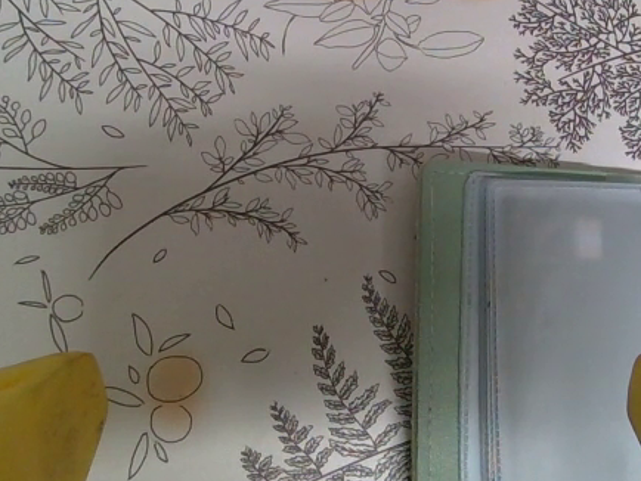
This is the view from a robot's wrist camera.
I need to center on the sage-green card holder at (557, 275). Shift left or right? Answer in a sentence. Compared with the jaws, the sage-green card holder at (557, 275) is off to the right.
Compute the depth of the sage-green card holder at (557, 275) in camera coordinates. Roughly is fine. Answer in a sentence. The range from the camera to the sage-green card holder at (557, 275) is 152 millimeters.
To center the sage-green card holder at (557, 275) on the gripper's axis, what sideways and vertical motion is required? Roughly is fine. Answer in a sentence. Aligning the claw with the sage-green card holder at (557, 275) in the gripper frame takes 46 millimeters right and 21 millimeters down.
